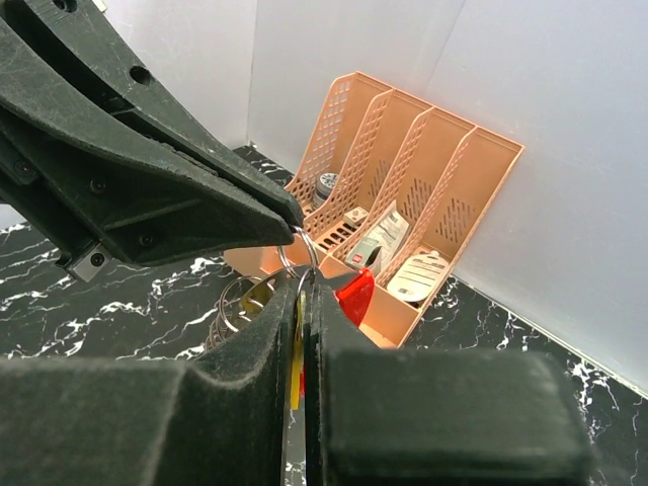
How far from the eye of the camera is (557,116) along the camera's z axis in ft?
1.964

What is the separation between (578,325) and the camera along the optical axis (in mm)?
701

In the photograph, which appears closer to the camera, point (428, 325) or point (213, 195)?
point (213, 195)

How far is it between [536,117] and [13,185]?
2.204 ft

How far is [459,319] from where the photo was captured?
0.695 metres

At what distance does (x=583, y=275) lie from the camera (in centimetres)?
66.4

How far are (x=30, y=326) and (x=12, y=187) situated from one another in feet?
1.576

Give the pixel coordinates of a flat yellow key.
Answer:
(296, 349)

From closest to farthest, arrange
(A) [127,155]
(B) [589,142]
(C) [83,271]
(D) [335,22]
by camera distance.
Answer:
(A) [127,155] < (C) [83,271] < (B) [589,142] < (D) [335,22]

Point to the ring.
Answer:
(304,248)

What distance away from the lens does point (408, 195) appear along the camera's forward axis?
0.777 meters

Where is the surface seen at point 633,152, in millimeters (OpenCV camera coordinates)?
(438, -134, 559)

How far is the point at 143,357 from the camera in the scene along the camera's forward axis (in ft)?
1.716

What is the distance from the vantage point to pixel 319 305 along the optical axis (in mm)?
120

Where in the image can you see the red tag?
(356, 294)

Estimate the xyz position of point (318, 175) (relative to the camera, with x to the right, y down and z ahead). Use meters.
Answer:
(-0.013, -0.144, 0.810)

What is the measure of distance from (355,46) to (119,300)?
603 mm

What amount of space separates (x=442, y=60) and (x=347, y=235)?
1.168ft

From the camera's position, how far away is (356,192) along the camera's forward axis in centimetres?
82.3

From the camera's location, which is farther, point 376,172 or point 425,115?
point 376,172
